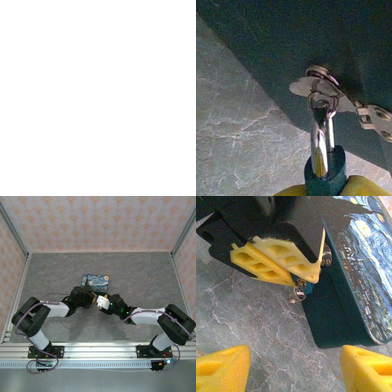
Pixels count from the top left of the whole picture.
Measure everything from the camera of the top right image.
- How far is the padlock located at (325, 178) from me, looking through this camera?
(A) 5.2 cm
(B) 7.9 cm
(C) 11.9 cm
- B
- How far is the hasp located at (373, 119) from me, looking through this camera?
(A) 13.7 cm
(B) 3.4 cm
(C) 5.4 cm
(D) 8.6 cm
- D
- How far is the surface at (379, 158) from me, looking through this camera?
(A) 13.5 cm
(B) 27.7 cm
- A
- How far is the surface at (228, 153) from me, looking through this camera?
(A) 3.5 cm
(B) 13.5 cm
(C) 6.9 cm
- B
